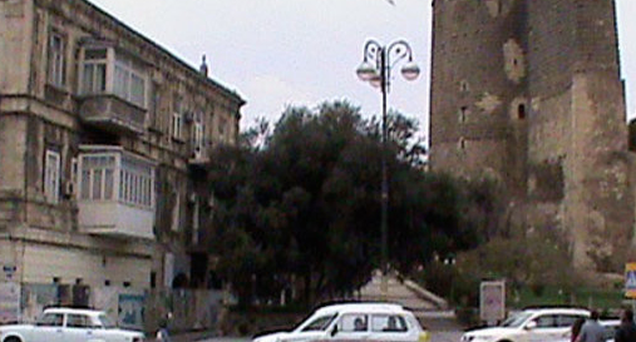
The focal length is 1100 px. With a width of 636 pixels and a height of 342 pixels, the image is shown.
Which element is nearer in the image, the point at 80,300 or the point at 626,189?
the point at 80,300

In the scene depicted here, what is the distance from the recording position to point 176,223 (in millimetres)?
48936

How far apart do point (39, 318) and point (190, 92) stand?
23265mm

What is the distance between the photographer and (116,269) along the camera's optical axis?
43165 mm

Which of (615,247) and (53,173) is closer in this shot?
(53,173)

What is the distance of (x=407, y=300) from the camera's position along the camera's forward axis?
2367 inches

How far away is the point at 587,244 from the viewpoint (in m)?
79.8

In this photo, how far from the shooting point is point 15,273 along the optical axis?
119 feet

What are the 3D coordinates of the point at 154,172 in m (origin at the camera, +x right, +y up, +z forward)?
(-6.73, -0.05, 45.13)

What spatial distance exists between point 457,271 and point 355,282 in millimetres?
14334

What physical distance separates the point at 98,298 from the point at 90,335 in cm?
1197

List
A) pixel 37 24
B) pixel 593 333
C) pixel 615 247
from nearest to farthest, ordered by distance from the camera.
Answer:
pixel 593 333 < pixel 37 24 < pixel 615 247

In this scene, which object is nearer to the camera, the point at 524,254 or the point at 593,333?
the point at 593,333

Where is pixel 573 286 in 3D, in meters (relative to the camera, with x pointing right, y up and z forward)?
(13.70, -6.18, 59.06)

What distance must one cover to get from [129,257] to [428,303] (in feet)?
68.3

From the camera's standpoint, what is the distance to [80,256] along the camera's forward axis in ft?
132

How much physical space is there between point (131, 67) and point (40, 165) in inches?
271

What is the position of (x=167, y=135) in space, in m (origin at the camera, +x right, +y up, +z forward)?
(-6.63, 1.55, 48.15)

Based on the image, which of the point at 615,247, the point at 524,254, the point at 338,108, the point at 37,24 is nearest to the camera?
the point at 37,24

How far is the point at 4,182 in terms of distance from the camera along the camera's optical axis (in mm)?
36986

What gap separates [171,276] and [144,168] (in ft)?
22.3

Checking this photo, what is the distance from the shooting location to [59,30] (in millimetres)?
39279

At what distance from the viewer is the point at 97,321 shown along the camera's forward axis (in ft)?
93.7
